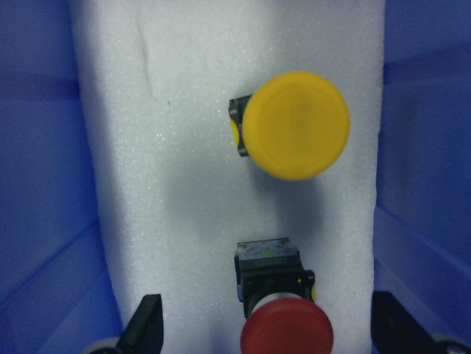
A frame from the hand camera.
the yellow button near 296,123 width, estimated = 38 millimetres.
